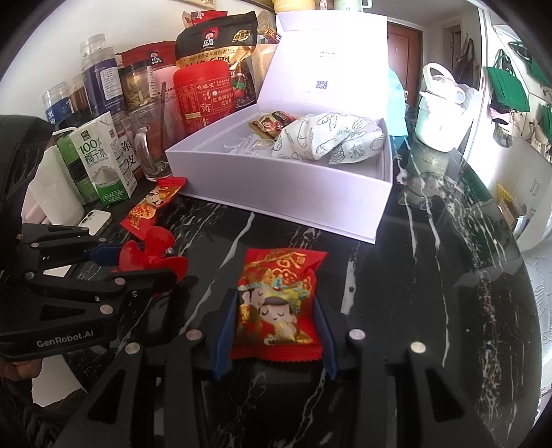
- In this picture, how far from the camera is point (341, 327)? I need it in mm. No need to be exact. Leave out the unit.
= 82
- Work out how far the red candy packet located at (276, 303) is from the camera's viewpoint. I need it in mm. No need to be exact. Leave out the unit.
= 102
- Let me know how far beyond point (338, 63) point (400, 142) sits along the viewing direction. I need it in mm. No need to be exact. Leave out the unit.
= 63
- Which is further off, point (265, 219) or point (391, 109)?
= point (391, 109)
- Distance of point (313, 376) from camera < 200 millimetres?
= yep
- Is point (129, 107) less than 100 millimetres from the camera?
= nope
